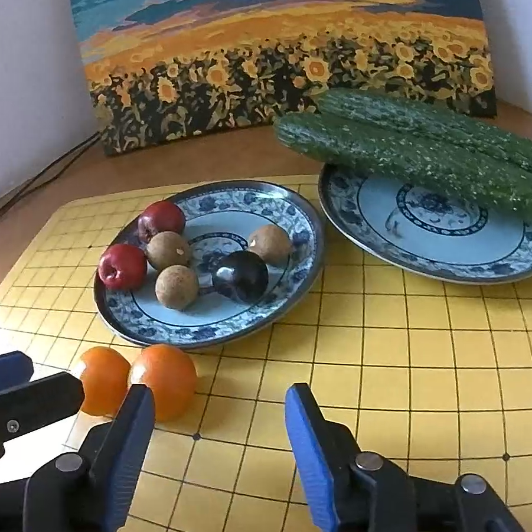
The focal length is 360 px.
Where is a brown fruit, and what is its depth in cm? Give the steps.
Location: (176, 284)
Edges: (176, 264), (176, 309)
Size in the image = 309 - 264 = 45 px
Physical size ~ 2.5 cm
Depth = focal length * physical size / size in the image = 360 * 2.5 / 45 = 20.0 cm
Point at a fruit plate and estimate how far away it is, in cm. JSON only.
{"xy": [222, 212], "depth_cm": 26.2}
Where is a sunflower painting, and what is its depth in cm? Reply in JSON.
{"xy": [215, 15], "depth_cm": 31.4}
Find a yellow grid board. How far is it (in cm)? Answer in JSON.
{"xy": [501, 383], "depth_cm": 13.0}
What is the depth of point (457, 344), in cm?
15.2
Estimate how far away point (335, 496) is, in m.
0.067
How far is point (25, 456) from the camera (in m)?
0.170
